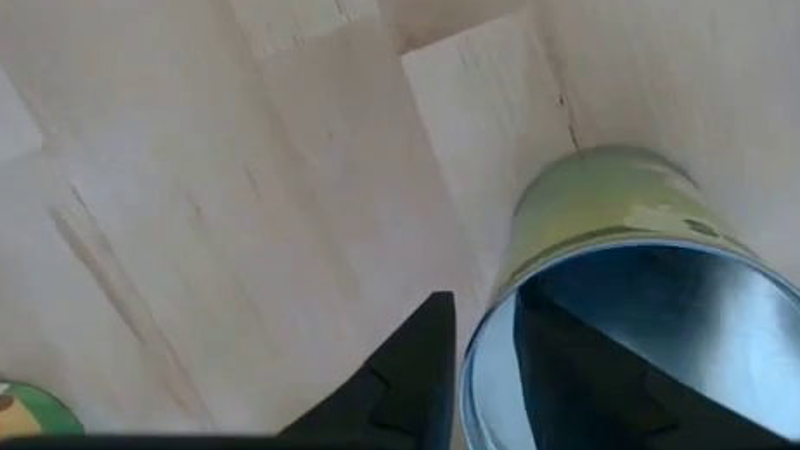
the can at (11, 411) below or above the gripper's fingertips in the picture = Below.
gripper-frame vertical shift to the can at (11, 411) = Down: 4.5 in.
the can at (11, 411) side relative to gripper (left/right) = Left.
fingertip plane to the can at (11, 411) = 4.3 in.
